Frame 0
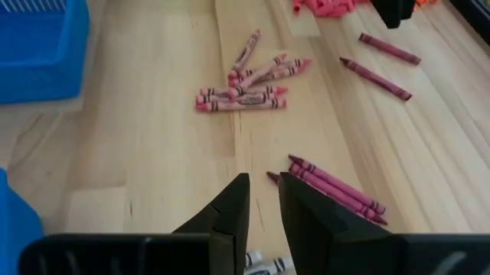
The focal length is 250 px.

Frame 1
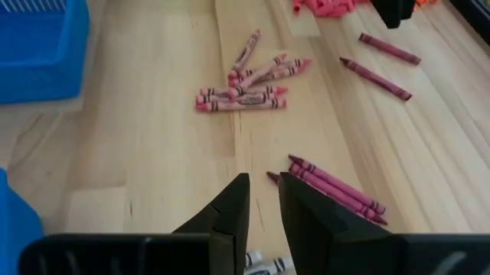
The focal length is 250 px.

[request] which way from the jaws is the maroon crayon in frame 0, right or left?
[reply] right
